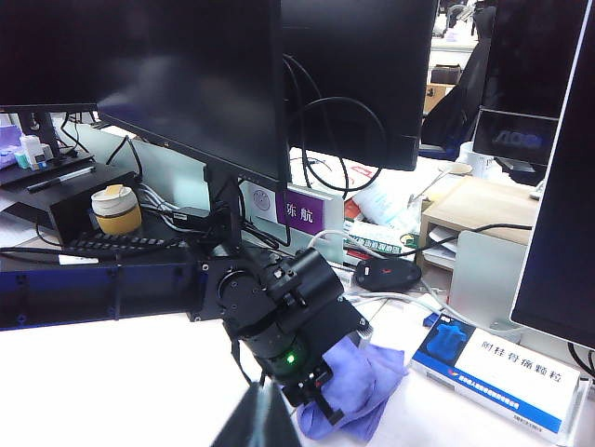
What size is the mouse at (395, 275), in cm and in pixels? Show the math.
Physical span ≈ 11.1 cm
Endpoints: (355, 275), (421, 275)
Span in the image = 421 - 355 = 66 px
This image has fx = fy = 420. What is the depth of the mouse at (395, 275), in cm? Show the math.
Depth = focal length × physical span / span in the image = 420 × 11.1 / 66 = 70.6 cm
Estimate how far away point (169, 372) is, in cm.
60.9
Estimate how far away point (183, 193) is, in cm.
99.5
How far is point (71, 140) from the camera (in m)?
1.112
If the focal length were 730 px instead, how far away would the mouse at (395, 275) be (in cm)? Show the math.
Depth = focal length × physical span / span in the image = 730 × 11.1 / 66 = 122.8 cm
